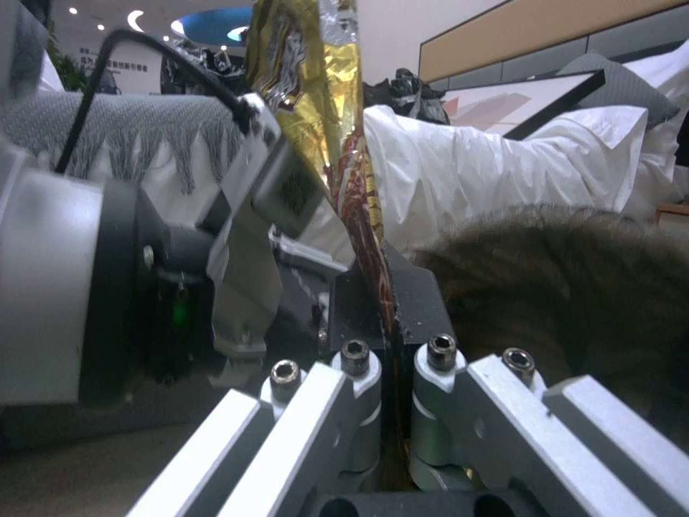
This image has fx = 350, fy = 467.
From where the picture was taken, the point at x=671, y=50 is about 108.3 centimetres away.
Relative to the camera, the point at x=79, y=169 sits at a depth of 45.2 centimetres.
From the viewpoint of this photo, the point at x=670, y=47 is 109.5 centimetres away.
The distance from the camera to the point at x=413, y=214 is 64.5 centimetres.
